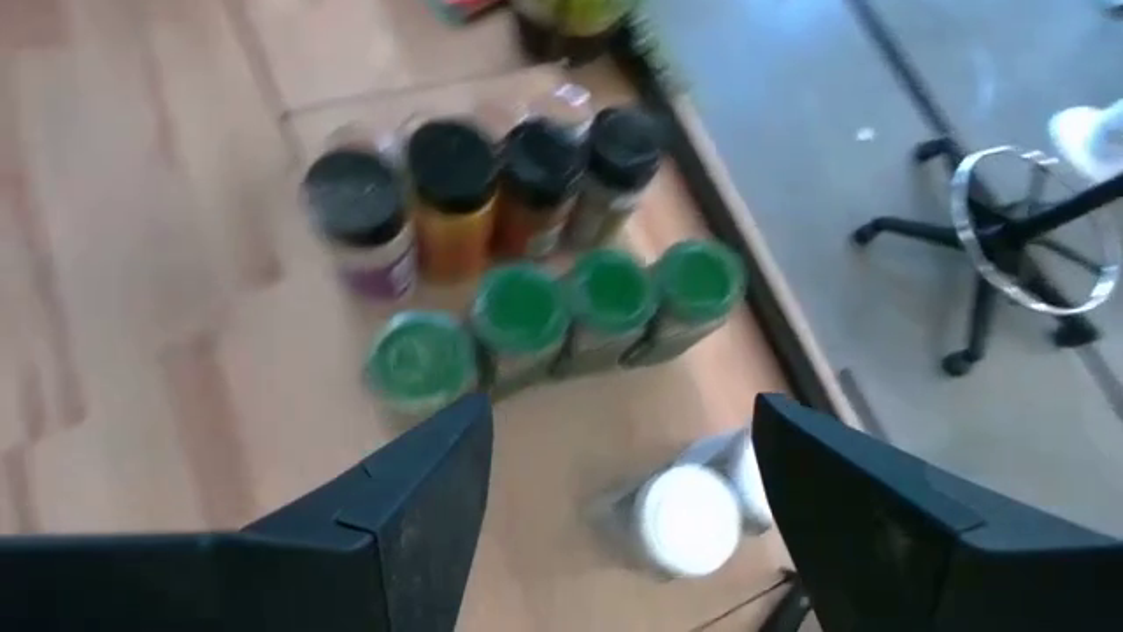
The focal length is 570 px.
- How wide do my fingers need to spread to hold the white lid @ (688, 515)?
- 4.6 cm
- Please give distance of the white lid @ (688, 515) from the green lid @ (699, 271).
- 11.6 cm
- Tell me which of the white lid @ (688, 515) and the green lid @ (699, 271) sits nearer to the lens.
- The white lid
